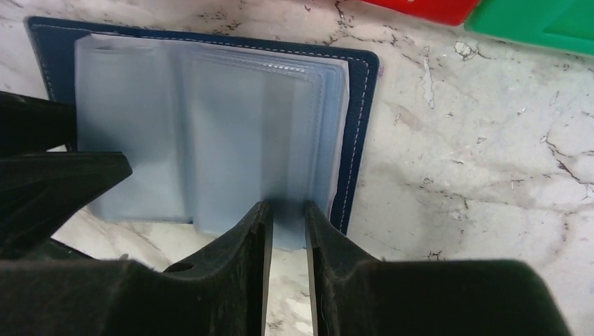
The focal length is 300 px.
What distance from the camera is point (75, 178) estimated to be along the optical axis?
0.395 ft

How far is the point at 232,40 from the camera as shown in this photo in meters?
0.129

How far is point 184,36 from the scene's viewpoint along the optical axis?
13.3cm

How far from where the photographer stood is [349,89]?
0.410ft

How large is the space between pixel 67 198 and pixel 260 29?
106 millimetres

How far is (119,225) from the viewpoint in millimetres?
196

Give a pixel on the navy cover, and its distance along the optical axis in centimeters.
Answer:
[359,125], 13.2 centimeters

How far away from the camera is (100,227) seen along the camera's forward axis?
202mm

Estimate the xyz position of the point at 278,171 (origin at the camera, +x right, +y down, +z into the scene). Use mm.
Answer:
(-9, 1, 141)

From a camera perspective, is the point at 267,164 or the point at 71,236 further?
the point at 71,236

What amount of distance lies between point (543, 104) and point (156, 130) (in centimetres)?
16.2

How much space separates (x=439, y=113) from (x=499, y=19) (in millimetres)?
51

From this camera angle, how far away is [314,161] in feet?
0.450

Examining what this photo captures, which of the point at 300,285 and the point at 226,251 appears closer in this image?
the point at 226,251

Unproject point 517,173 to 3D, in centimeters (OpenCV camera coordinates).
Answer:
(9.2, 0.2, 12.6)

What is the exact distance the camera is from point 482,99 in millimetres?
117

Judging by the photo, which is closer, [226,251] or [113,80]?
[226,251]

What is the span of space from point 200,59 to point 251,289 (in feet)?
0.311
